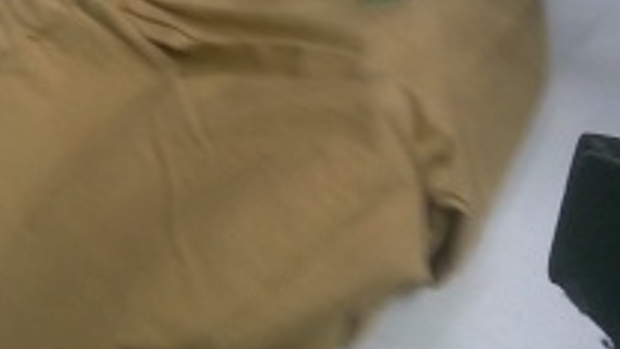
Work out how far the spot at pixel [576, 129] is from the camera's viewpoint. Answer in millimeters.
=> Its depth is about 322mm.
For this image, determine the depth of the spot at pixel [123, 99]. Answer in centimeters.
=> It's about 27.5cm away.
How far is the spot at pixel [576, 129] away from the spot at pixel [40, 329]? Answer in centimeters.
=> 24.9cm or so.
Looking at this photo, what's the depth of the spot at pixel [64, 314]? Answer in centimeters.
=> 21.1cm.
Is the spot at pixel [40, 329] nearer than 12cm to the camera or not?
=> no
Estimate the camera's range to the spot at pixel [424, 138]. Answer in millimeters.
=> Estimated at 217mm.
